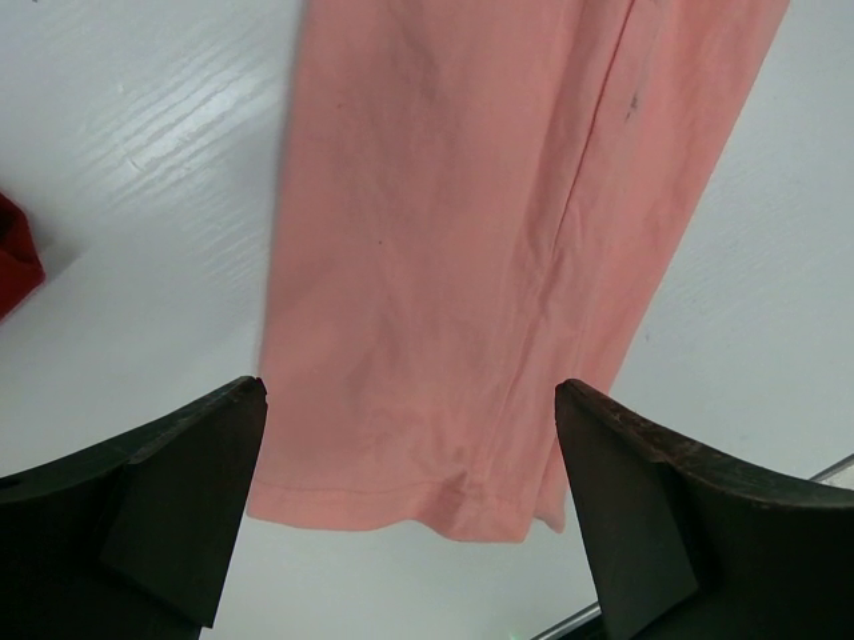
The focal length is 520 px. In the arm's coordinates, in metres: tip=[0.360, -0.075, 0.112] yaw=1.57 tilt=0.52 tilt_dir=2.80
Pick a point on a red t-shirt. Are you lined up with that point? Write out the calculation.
Red t-shirt: at (14, 267)
Going straight down, the gripper lands at: (376, 281)
Offset right in the image ≈ -0.132 m
Offset up in the image ≈ 0.023 m
Image right, in the arm's axes = (cos(yaw), sin(yaw)) = (cos(1.57), sin(1.57)) = (0.001, 1.000)
Image up, in the arm's axes = (-sin(yaw), cos(yaw)) = (-1.000, 0.001)
Move = offset right × image right + offset up × image up = -0.132 × (0.001, 1.000) + 0.023 × (-1.000, 0.001) = (-0.023, -0.132) m
New position = tip + move = (0.360, -0.075) + (-0.023, -0.132) = (0.337, -0.207) m
Distance to move = √((-0.023)² + (-0.132)²) = 0.134 m
Lined up (within 0.02 m)? 0.134 ≥ 0.02, so no
